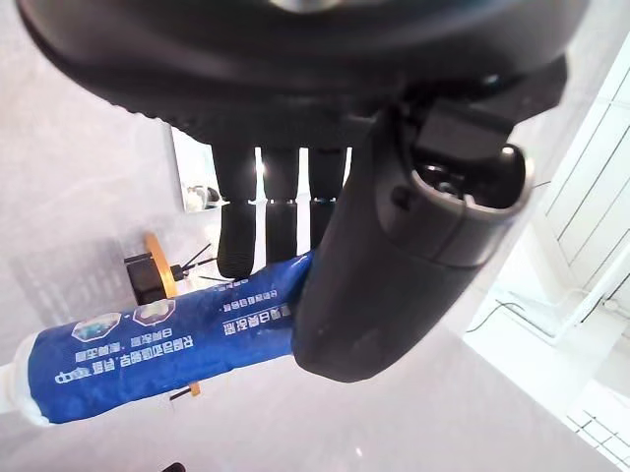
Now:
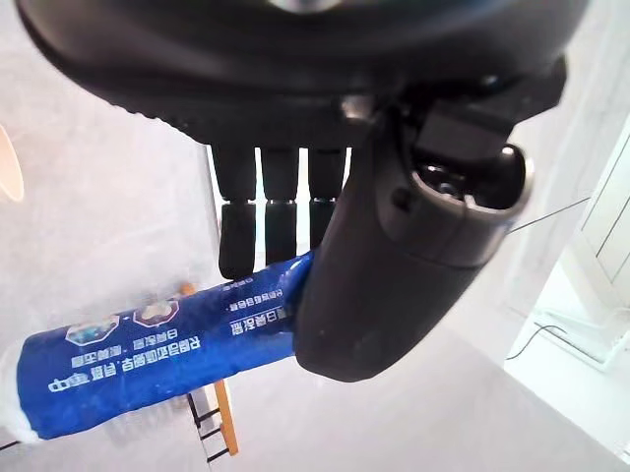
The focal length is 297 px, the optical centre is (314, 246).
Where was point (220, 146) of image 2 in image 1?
on the gripper
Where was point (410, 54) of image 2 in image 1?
on the gripper
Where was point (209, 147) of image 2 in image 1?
on the gripper
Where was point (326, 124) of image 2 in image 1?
on the gripper
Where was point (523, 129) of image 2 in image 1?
hidden
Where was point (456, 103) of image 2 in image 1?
on the gripper
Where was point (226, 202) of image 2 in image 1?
on the gripper
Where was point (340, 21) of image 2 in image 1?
on the gripper
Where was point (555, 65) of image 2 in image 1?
on the gripper
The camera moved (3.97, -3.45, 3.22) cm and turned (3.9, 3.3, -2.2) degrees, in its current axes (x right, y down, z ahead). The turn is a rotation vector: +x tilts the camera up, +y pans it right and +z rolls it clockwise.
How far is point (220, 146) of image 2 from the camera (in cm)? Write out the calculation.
In image 1: it moves with the camera, so can't triangulate
Depth ≈ 5.4 cm
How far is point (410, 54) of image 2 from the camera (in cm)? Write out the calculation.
In image 1: it moves with the camera, so can't triangulate
Depth ≈ 4.4 cm
